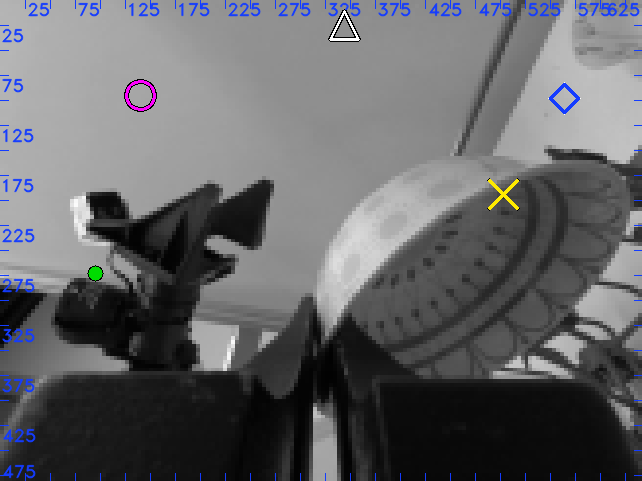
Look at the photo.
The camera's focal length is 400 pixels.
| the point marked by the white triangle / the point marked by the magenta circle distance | 12.0 in |
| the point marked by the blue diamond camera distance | 14.8 in |
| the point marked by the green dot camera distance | 32.2 in |
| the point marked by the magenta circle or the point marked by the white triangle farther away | the point marked by the magenta circle |
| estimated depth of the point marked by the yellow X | 5.9 in |
